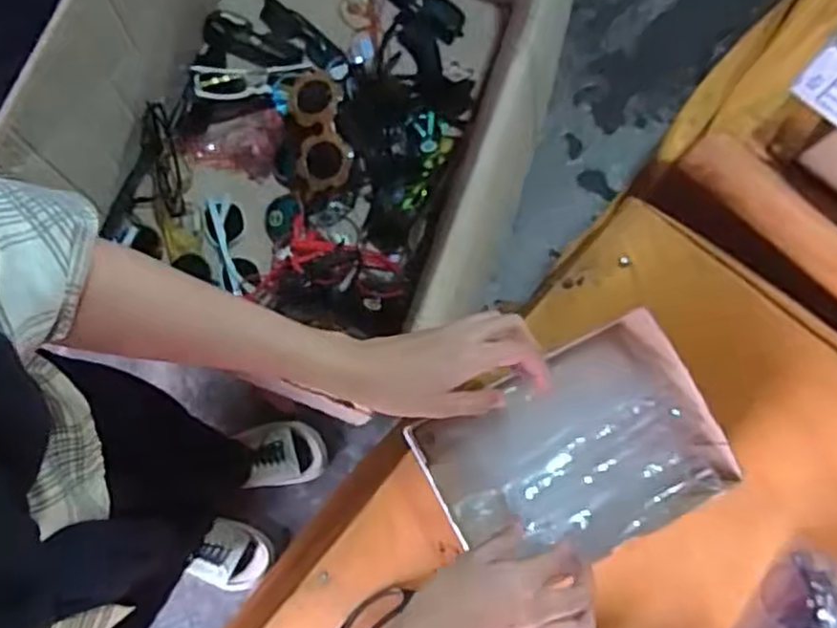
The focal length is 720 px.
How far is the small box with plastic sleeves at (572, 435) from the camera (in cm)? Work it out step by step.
Edges: (449, 523), (700, 391)
Physical size ≈ 21.7 cm
Apparent size = √((700 − 449)² + (523 − 391)²) = 284 px
Distance from the camera = focal length × physical size / apparent size = 720 × 21.7 / 284 = 55.0 cm
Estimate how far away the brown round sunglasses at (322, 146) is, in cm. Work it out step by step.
Edges: (309, 70), (324, 200)
Physical size ≈ 14.1 cm
Apparent size = √((324 − 309)² + (200 − 70)²) = 131 px
Distance from the camera = focal length × physical size / apparent size = 720 × 14.1 / 131 = 77.5 cm
